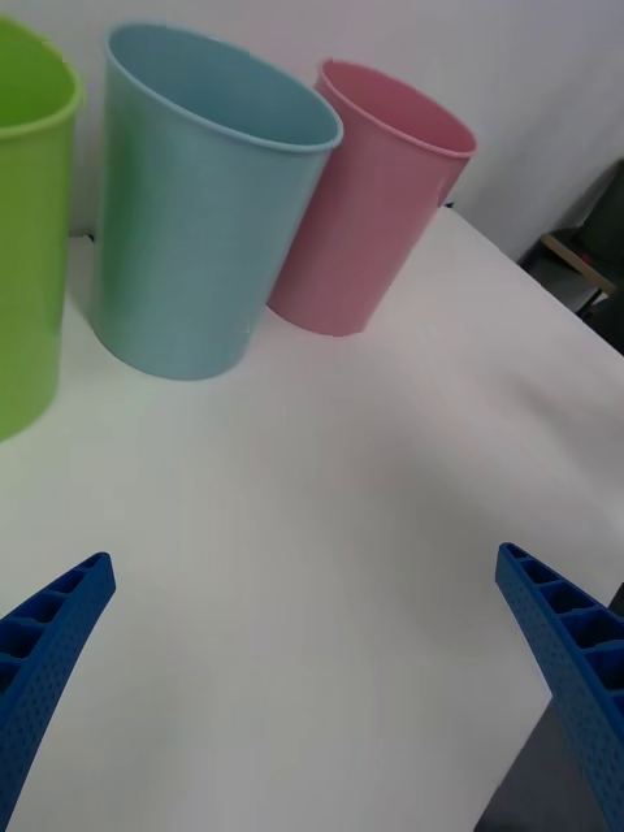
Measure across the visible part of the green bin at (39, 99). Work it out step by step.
Actual span ~ 23.8 cm
Opposite edges: (40, 37), (40, 412)
Span in the image = 412 - 37 = 375 px
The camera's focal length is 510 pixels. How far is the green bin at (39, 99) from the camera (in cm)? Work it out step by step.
Distance from the camera = focal length * actual span / span in the image = 510 * 23.8 / 375 = 32.4 cm
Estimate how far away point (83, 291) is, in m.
0.49
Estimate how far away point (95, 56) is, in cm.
41.9
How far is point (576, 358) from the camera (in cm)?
77.1
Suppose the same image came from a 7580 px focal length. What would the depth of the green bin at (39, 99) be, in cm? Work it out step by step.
Distance from the camera = focal length * actual span / span in the image = 7580 * 23.8 / 375 = 481.1 cm
